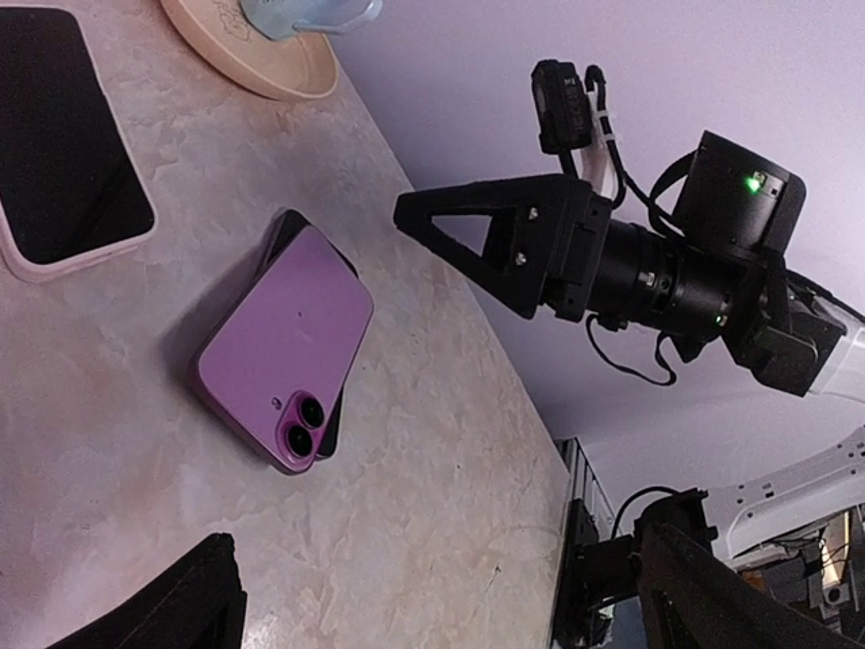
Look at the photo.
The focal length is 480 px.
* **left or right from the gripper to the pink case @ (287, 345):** left
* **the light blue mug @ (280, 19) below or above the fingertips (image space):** above
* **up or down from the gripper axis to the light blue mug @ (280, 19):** up
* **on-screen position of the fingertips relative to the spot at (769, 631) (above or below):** above
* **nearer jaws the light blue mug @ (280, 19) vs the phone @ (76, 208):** the phone
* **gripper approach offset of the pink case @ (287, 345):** 13.2 cm
